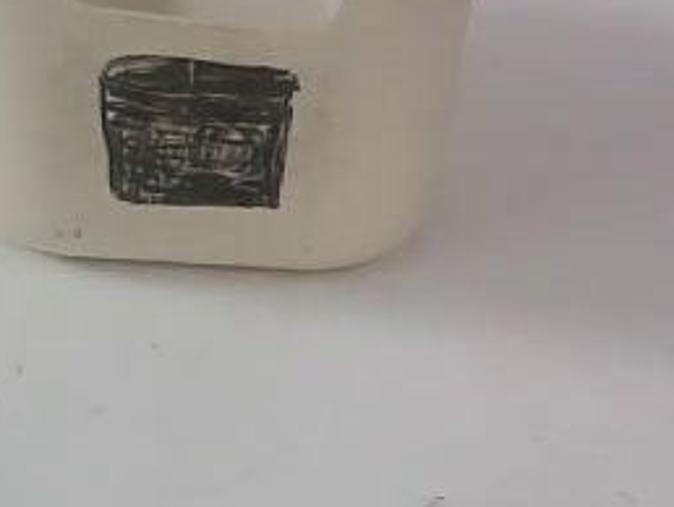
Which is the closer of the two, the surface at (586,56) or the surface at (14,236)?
the surface at (14,236)
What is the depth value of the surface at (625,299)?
0.459 m
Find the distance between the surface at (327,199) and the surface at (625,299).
0.114 m
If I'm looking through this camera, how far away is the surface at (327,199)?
0.444 m
